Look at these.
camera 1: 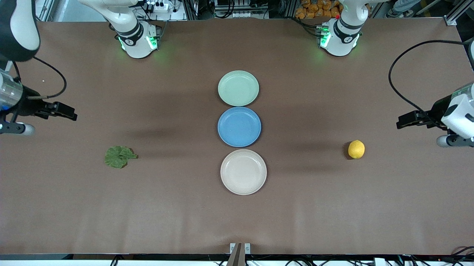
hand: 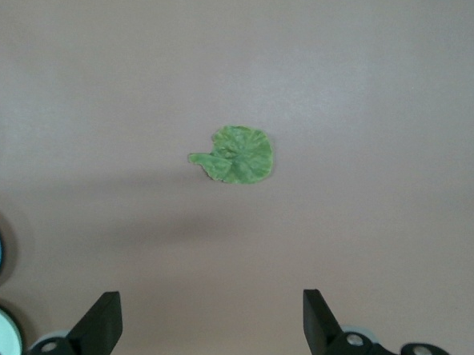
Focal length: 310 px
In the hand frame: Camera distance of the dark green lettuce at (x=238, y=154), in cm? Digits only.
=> 54.8
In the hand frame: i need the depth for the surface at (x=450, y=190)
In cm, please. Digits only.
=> 54.9
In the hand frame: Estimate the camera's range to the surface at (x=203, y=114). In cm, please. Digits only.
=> 54.0
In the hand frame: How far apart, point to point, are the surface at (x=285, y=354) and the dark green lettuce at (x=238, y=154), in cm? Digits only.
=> 40.8
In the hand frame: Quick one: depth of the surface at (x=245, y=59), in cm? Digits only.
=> 52.4
